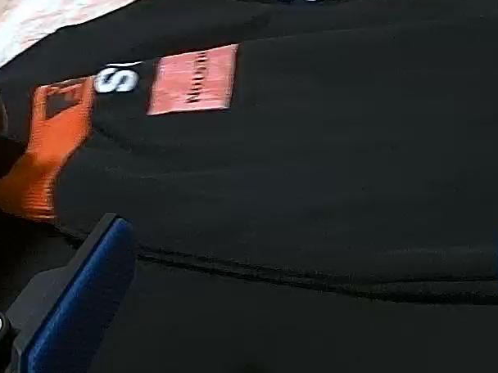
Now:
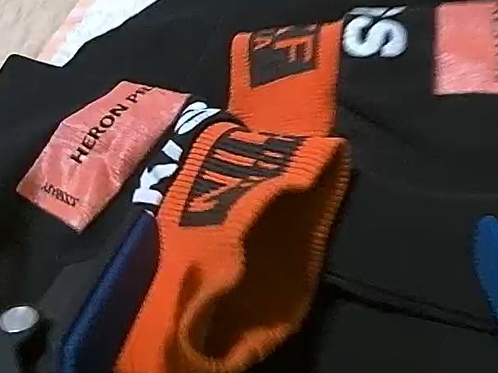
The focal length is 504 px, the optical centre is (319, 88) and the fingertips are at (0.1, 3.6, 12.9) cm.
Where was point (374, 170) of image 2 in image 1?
[107, 165]
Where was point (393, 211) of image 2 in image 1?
[117, 189]
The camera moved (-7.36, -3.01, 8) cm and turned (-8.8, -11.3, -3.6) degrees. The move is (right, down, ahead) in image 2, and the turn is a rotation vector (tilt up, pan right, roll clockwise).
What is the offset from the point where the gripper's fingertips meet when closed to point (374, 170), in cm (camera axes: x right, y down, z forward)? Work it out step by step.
In image 1: (107, 165)
Lens distortion: too large to triangulate
Depth by eye ≈ 15.0 cm
Right of the camera = (x - centre x) × depth / focal length = (374 - 319) × 15.0 / 504 = 1.6 cm
Down from the camera = (y - centre y) × depth / focal length = (170 - 88) × 15.0 / 504 = 2.4 cm
Offset = (right, down, depth) - fingertips = (1.6, 2.4, 15.0) - (0.1, 3.6, 12.9) = (1.5, -1.2, 2.1) cm
Between the fingers? no
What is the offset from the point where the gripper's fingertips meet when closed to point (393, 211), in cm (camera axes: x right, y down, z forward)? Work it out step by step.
In image 1: (117, 189)
Lens distortion: too large to triangulate
Depth by eye ≈ 13.8 cm
Right of the camera ≈ 2.1 cm
Down from the camera ≈ 3.5 cm
Offset = (right, down, depth) - fingertips = (2.1, 3.5, 13.8) - (0.1, 3.6, 12.9) = (2.0, -0.1, 0.9) cm
Between the fingers? maybe
